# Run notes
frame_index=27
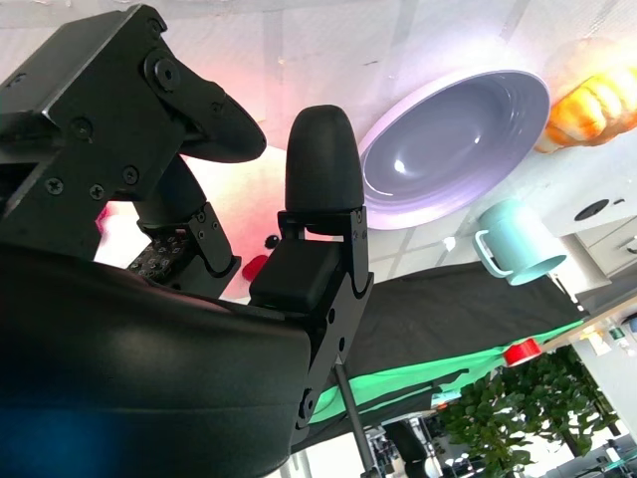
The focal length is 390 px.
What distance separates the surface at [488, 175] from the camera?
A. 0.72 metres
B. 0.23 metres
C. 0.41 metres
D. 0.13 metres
C
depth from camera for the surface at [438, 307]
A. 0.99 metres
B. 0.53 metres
A
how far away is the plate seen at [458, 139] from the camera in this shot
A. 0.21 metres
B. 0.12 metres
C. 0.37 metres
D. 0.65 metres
C
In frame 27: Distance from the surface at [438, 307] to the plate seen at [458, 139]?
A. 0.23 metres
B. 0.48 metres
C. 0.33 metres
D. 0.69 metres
D
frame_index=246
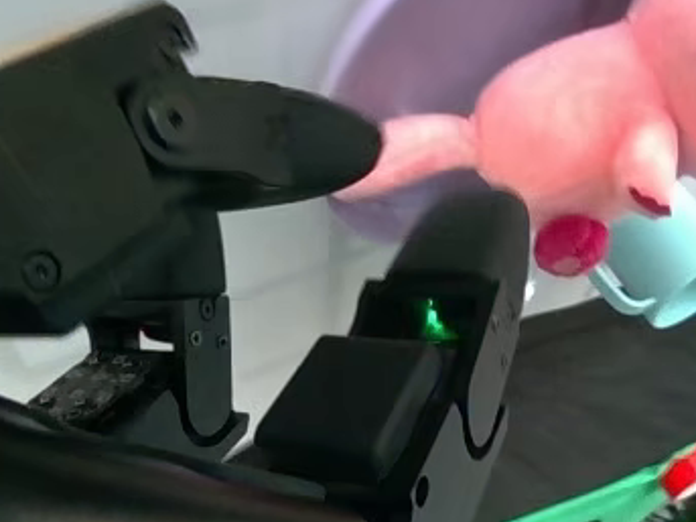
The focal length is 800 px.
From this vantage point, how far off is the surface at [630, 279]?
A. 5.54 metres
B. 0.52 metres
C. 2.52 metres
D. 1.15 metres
B
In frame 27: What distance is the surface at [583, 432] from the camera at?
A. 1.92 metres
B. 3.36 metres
B
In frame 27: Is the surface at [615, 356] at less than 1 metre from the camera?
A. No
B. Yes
A
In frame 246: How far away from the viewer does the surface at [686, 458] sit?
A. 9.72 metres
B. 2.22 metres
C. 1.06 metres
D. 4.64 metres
C
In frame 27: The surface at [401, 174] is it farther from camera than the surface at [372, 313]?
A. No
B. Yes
A
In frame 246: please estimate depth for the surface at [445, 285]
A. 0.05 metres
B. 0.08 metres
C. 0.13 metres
C
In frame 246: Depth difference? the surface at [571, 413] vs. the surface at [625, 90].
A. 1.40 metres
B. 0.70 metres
B
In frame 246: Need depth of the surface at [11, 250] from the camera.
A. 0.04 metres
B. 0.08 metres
B
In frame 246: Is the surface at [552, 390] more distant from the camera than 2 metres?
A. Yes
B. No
B
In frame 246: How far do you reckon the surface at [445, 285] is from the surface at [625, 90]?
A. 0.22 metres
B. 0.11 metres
A
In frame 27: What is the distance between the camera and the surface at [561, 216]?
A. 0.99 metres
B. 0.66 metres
B
